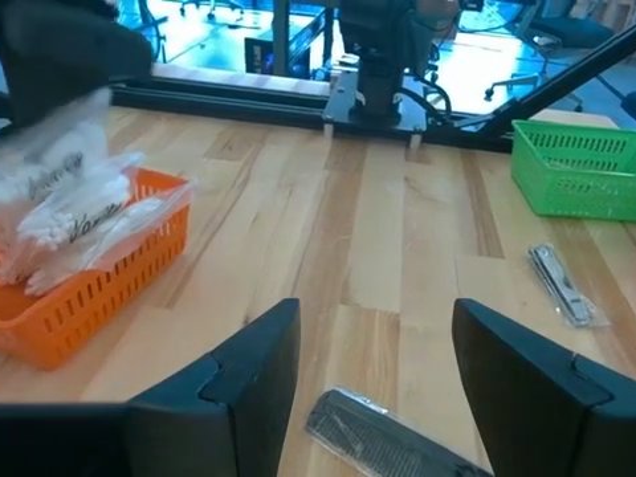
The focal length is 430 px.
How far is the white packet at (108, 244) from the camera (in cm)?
28.2
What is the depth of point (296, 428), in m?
0.235
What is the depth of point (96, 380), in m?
0.248
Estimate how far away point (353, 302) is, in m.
0.314
